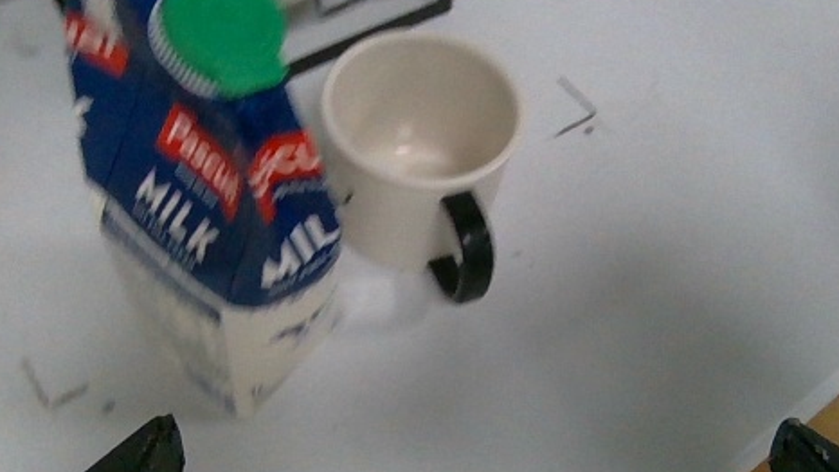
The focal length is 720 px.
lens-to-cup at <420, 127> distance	38.5 cm
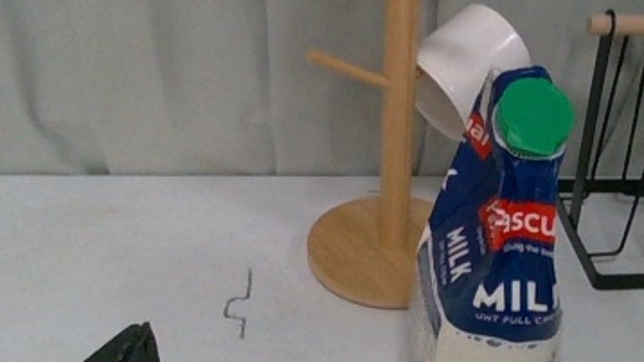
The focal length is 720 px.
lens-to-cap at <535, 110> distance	28.1 cm
